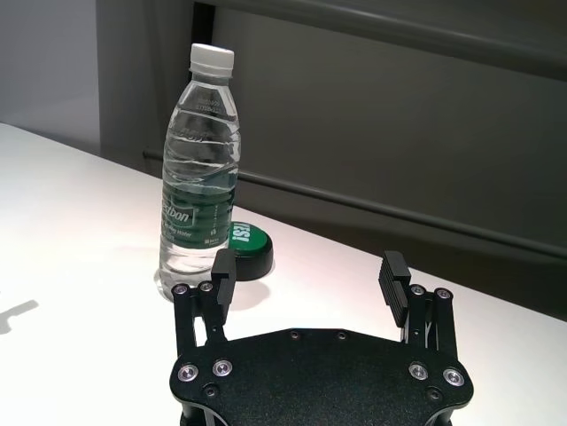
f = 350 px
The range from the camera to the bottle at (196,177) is 0.273 m.
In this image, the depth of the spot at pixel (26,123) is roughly 0.650 m.
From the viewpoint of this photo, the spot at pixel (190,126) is 0.263 m away.
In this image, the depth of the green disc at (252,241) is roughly 0.392 m.
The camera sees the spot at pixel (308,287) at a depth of 0.399 m.
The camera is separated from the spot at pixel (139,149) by 0.769 m.
